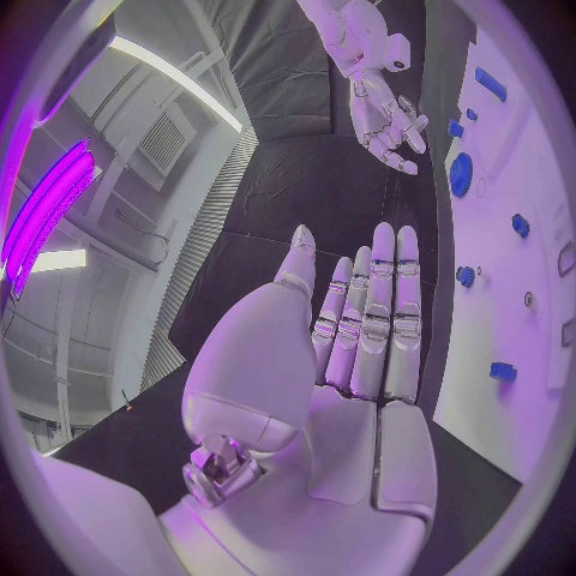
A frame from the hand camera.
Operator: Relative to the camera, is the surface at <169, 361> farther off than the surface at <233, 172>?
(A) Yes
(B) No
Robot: (B) No
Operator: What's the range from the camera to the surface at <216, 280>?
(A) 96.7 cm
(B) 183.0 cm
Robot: (A) 96.7 cm
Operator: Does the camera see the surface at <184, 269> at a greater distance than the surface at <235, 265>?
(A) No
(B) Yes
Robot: (B) Yes
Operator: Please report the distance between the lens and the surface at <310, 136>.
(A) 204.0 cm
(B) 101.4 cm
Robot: (B) 101.4 cm
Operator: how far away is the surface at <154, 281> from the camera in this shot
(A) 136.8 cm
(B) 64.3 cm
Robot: (A) 136.8 cm
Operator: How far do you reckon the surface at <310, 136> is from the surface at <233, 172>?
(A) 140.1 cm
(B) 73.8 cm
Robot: (B) 73.8 cm
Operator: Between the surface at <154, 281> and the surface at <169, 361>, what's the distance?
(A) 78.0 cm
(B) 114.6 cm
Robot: (A) 78.0 cm
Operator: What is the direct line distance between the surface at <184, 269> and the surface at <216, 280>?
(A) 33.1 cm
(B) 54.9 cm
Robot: (B) 54.9 cm
